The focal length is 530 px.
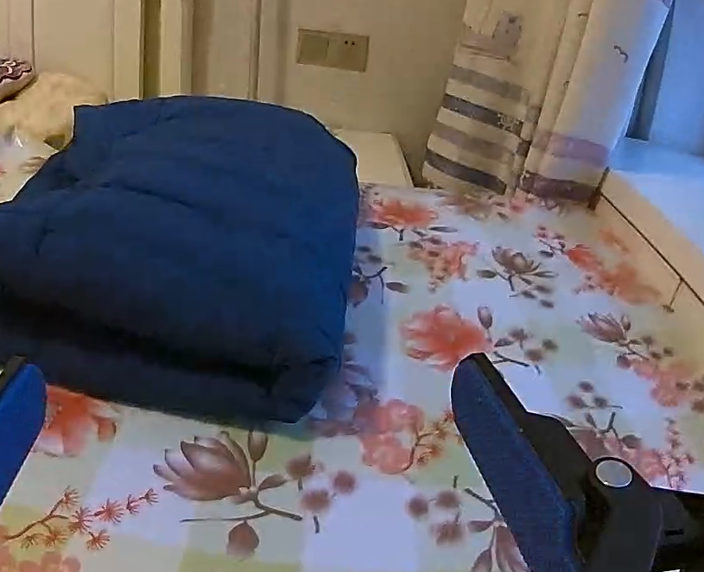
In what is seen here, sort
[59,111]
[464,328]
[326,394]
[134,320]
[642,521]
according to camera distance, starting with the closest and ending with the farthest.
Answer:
[642,521] → [134,320] → [326,394] → [464,328] → [59,111]

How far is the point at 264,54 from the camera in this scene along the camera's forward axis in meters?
1.235

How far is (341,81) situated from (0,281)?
116.1 centimetres

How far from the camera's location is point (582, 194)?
0.687m

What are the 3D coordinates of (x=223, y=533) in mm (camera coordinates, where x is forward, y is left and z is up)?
(247, 60, -128)

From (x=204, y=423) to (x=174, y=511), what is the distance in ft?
0.218

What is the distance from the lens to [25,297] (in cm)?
26.3

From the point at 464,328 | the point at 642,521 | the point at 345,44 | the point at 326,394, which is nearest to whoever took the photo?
the point at 642,521

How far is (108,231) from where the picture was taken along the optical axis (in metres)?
0.271

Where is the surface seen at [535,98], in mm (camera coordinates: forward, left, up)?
(821, -317, 299)

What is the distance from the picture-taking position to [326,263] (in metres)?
0.328

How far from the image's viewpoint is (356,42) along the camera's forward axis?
1229mm

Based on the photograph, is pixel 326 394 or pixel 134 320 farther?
pixel 326 394

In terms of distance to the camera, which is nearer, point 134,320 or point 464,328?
point 134,320

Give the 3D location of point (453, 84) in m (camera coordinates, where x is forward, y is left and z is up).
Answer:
(1.035, -0.219, 0.405)

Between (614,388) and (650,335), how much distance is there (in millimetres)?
108

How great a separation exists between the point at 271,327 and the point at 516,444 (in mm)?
201

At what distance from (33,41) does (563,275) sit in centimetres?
137.5

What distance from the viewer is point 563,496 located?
0.076m

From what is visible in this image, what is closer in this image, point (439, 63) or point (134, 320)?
point (134, 320)

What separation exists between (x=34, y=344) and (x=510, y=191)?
2.662 ft

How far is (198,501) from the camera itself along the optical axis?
259mm

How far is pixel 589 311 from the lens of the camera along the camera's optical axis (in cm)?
48.5
